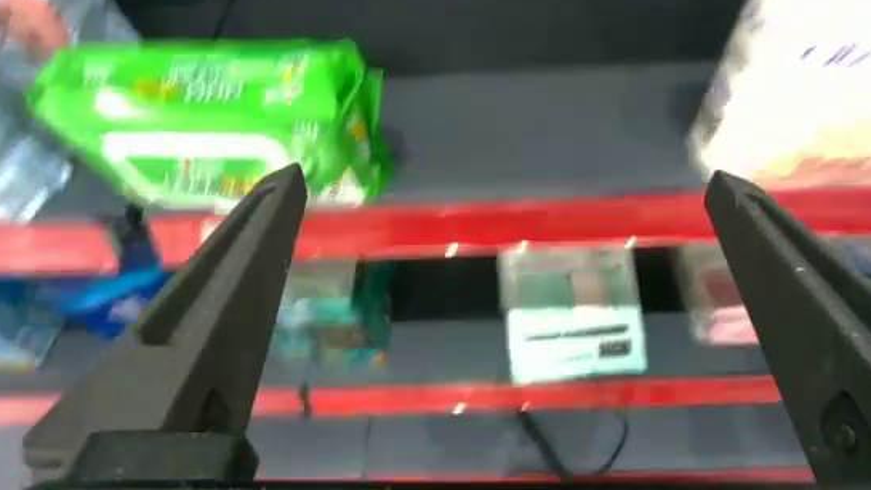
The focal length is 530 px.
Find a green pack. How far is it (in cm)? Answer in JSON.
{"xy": [199, 116], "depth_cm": 29.8}
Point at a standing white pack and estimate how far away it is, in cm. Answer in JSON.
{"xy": [847, 66], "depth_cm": 28.2}
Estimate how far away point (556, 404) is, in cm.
68.4
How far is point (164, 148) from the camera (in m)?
0.316
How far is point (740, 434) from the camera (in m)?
0.942
